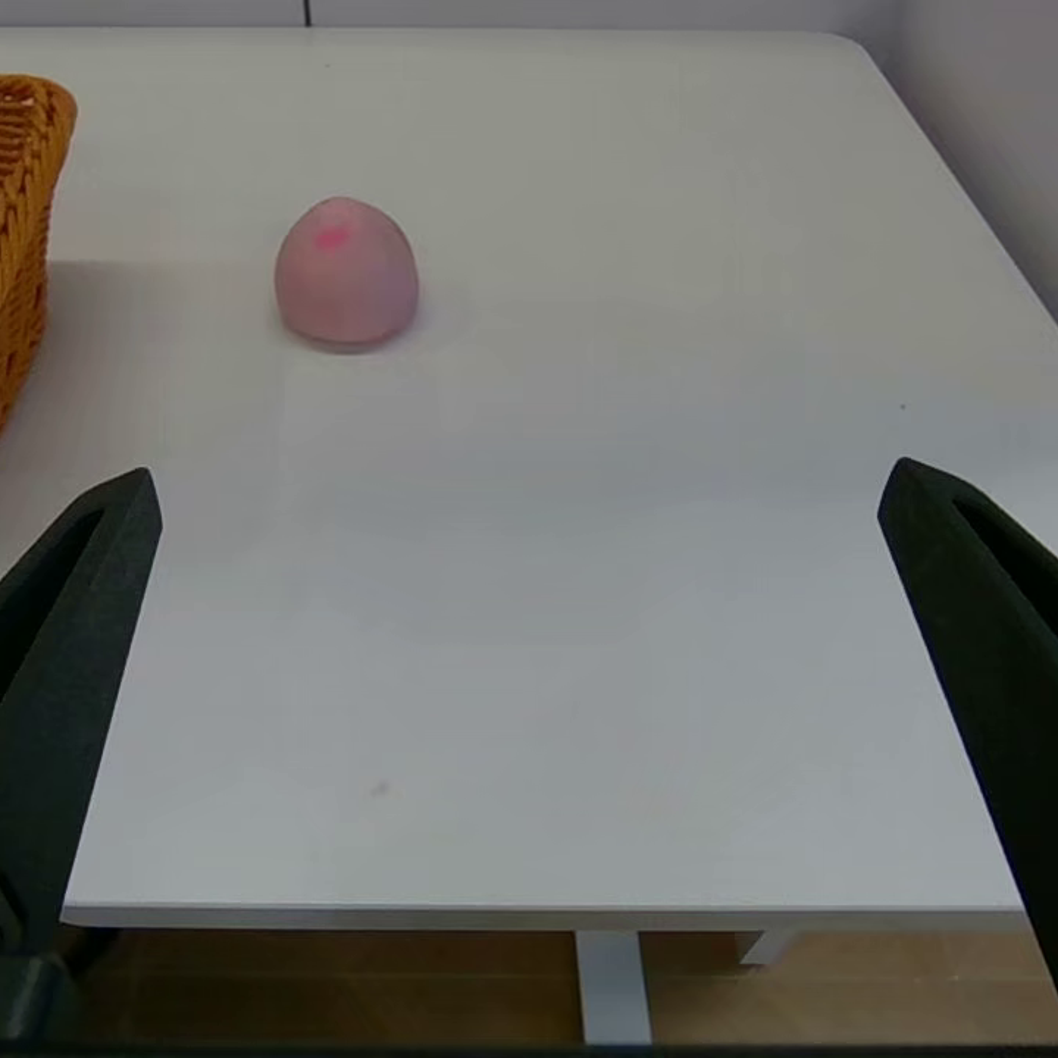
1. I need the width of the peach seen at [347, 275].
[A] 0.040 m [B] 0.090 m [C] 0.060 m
[C]
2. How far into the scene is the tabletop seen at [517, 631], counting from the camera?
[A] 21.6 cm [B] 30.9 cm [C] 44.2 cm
[B]
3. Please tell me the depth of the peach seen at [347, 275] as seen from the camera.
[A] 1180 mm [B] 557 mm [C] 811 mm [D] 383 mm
[D]
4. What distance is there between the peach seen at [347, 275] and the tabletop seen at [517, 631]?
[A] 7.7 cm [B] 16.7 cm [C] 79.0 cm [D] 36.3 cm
[B]
